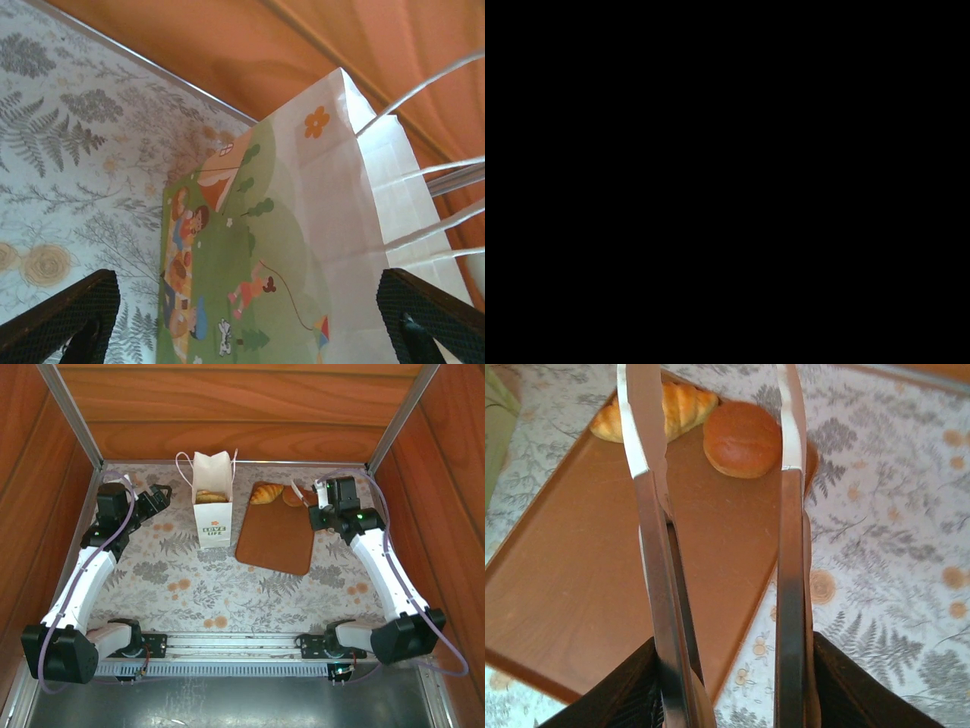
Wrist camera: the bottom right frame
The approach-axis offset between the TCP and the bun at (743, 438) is 10.5 in.
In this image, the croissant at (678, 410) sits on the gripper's left.
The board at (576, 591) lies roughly 10.4 in from the fingertips.
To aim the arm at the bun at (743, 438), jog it 0.5 in right and 1.3 in up.
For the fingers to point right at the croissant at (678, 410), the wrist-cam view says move up.
